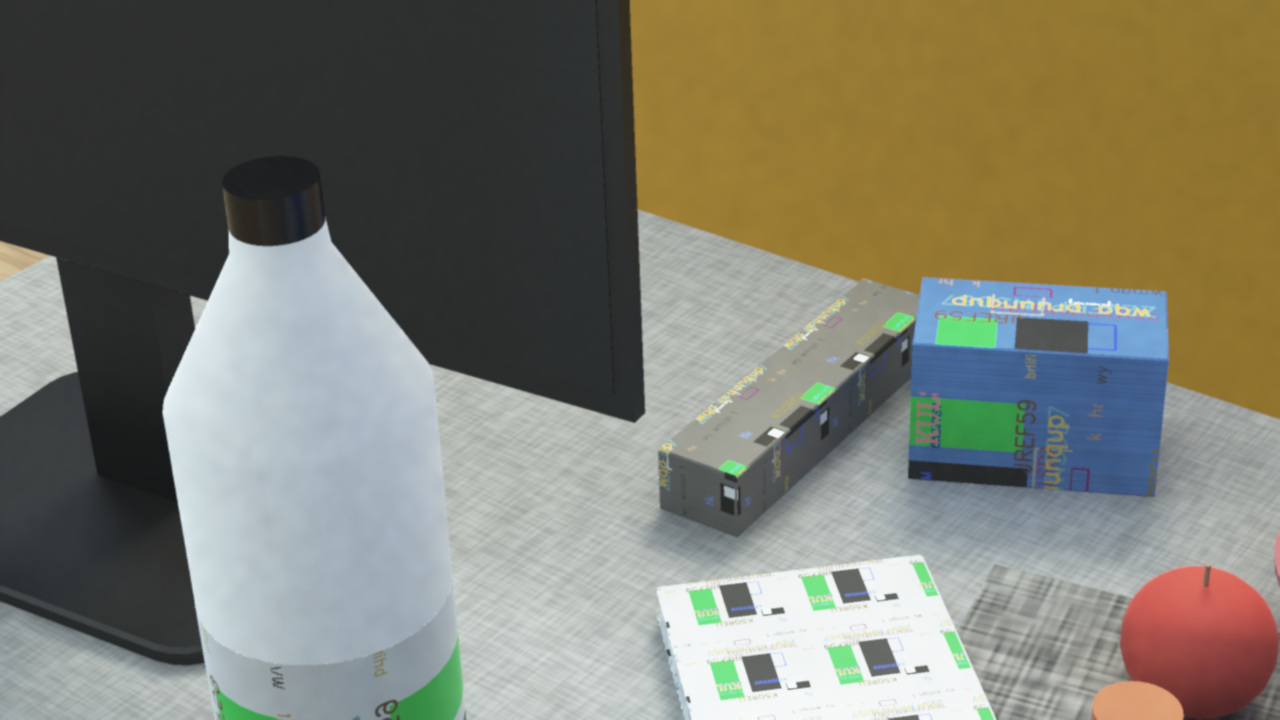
range to the bottle at column 310, row 478: 0.71 metres
camera range to the point at column 597, row 336: 0.88 metres
the box at column 1038, row 386 distance to camera: 1.05 metres
distance camera to the point at column 374, row 141: 0.89 metres
the point at column 1077, row 357 observed depth: 1.04 metres
closer to camera (the point at column 1176, row 494 vs the point at column 354, row 336): the point at column 354, row 336
depth reading for the point at column 826, row 496: 1.08 metres
estimated 3D distance, the box at column 1038, row 386 to the bottle at column 310, row 478: 0.45 metres
